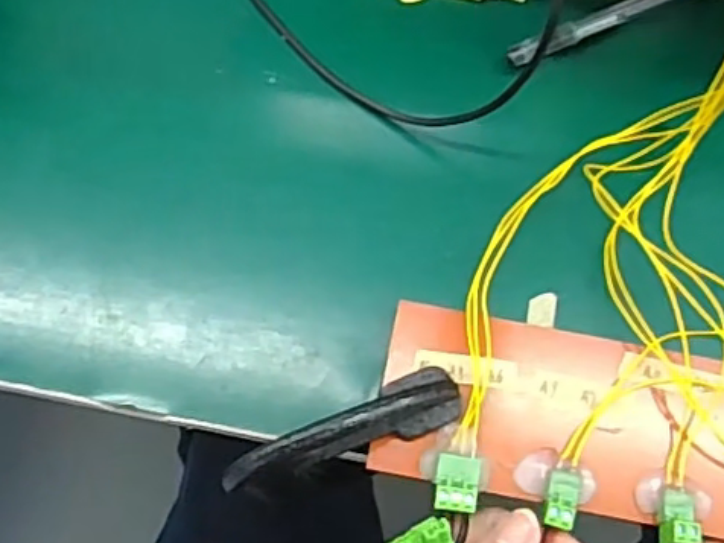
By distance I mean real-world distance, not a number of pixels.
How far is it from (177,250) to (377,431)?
12.6 centimetres

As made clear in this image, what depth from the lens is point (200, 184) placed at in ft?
1.314

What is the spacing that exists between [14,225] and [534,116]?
246mm

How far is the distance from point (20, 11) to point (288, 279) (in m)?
0.193

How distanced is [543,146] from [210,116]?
0.158m

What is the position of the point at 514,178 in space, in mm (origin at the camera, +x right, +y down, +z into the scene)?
(73, -43, 401)

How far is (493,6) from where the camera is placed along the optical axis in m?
0.421

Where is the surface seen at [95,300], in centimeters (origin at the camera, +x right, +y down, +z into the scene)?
(-11.6, 1.3, 38.3)

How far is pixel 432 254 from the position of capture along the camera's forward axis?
1.267 ft

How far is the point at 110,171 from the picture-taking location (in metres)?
0.406

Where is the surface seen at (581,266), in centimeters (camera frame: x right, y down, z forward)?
(10.0, -0.2, 38.1)

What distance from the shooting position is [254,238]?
39.0 centimetres

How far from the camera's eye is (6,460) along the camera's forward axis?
1.064 metres

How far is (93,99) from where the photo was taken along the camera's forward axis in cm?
41.8

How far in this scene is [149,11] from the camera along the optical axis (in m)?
0.430

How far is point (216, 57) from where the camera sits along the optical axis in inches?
16.52
